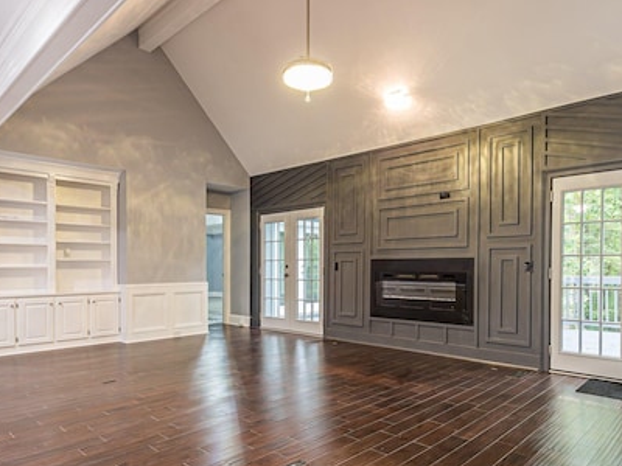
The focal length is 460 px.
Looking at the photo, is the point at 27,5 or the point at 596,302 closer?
the point at 27,5

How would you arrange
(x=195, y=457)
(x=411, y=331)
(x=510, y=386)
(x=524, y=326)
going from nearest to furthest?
1. (x=195, y=457)
2. (x=510, y=386)
3. (x=524, y=326)
4. (x=411, y=331)

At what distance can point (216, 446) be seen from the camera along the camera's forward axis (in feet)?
9.26

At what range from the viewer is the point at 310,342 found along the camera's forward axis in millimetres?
6698

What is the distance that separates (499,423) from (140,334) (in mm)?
5241

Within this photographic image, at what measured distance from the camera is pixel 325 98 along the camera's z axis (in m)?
6.13

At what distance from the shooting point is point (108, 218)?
271 inches

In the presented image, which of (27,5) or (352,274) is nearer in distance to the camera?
(27,5)

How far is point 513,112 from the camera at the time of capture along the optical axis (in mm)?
5196

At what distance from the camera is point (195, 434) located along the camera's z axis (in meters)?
3.04

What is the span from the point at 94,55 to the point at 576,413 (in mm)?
6830

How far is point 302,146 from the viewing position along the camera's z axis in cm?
718

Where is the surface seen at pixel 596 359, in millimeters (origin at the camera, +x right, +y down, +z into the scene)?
(2929, 1307, 4608)

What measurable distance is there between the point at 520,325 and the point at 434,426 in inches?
97.4

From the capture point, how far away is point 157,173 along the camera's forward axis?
7.04 m

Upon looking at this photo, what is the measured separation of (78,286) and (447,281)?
17.2ft

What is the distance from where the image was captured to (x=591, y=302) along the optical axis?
4.70 metres

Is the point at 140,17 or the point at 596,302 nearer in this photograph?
the point at 596,302

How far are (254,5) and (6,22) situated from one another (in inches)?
110

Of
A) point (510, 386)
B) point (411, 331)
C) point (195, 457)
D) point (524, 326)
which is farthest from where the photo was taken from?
point (411, 331)

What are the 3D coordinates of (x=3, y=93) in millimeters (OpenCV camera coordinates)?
(-2439, -1097, 3693)

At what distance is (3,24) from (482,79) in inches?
171

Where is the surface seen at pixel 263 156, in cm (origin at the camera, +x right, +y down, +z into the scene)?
(-80, -128, 777)
